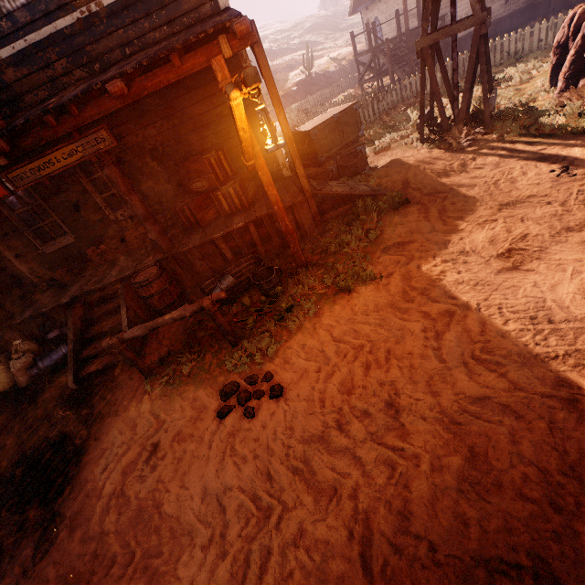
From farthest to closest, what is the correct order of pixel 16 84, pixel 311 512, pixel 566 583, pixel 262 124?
1. pixel 16 84
2. pixel 262 124
3. pixel 311 512
4. pixel 566 583

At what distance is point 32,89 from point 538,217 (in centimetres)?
932

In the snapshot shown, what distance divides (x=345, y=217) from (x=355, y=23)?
6503 cm

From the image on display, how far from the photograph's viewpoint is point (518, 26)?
19.2m

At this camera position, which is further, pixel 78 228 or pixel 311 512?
pixel 78 228

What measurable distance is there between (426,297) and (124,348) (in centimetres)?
438

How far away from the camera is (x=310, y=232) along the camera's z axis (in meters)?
6.23

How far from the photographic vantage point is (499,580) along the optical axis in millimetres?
1869

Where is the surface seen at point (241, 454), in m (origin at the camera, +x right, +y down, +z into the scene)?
(-0.55, 1.76, 3.17)

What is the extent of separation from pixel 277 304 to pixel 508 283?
325 centimetres

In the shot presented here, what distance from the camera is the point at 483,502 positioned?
2176 millimetres

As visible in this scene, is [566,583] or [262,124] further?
[262,124]

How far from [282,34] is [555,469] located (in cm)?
7337

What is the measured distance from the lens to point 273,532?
8.20ft

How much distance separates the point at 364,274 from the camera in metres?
4.60

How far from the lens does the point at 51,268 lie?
303 inches

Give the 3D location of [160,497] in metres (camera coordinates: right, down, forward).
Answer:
(-1.41, 2.19, 3.12)

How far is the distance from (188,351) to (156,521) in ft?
7.95

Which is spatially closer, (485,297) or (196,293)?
(485,297)

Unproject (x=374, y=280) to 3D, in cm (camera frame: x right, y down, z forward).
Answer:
(127, -19, 455)

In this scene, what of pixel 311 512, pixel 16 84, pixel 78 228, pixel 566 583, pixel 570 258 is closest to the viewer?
pixel 566 583

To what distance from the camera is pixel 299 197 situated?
5.78m

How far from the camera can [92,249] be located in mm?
6992
